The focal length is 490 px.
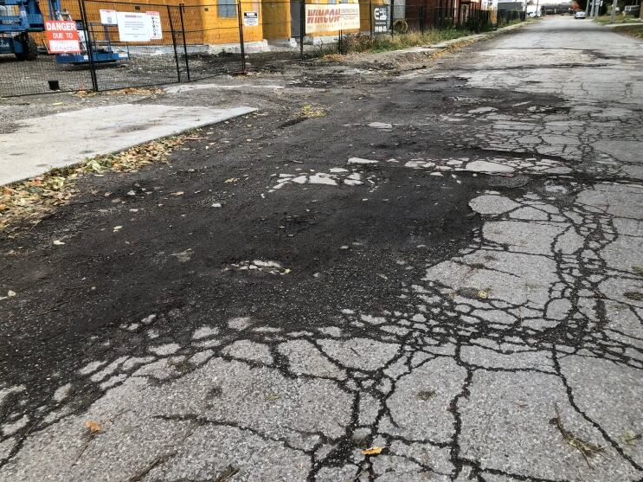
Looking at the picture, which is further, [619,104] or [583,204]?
[619,104]

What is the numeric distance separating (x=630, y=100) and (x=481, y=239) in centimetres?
887

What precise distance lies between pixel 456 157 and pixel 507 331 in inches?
169

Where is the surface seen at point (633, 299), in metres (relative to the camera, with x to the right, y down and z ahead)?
(2.15, 0.40, 3.36)

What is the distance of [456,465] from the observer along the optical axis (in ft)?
7.04

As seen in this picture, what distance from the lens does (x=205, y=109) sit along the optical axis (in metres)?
10.8

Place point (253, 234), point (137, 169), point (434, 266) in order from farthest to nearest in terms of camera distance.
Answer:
point (137, 169) > point (253, 234) > point (434, 266)

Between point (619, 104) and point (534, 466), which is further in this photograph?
point (619, 104)

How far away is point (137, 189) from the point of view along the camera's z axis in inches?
238

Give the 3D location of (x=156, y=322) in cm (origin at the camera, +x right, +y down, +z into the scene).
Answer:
(-110, 54, 327)

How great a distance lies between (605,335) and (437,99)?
31.7 ft

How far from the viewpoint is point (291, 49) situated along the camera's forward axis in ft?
84.6

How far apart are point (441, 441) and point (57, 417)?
1.91 meters

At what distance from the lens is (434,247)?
426 cm

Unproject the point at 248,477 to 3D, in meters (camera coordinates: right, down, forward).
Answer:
(-0.31, 1.02, 2.13)

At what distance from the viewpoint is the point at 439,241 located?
4365mm

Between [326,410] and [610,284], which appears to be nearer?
[326,410]

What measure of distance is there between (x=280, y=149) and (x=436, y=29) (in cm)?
3404

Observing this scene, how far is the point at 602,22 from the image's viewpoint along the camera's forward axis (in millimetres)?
67480

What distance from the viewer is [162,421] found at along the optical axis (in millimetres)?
2451

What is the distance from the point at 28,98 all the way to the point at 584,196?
12908 millimetres

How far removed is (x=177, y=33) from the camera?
70.4 ft

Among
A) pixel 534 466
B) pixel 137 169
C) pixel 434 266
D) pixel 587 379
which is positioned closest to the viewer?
pixel 534 466
